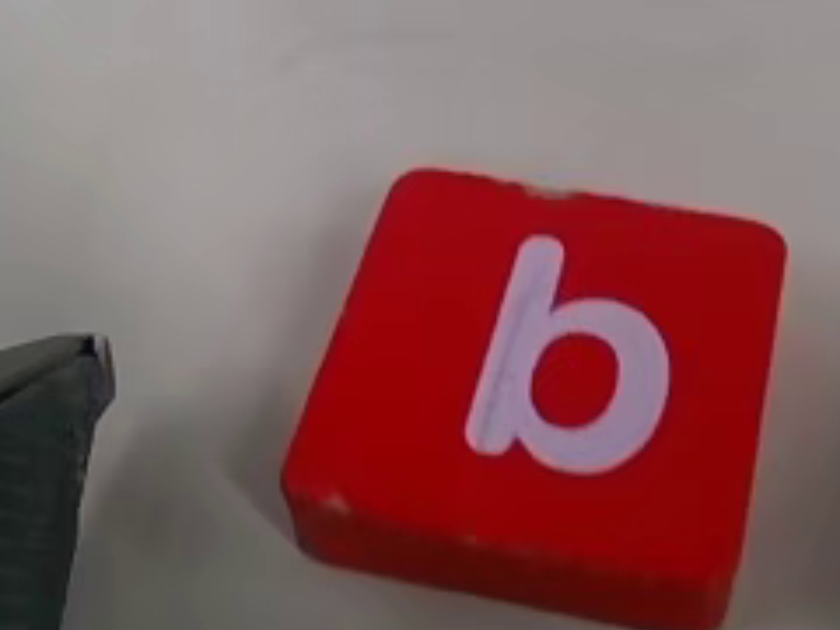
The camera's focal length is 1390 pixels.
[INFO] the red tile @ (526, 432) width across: 3.1cm
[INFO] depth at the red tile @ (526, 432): 9.5cm
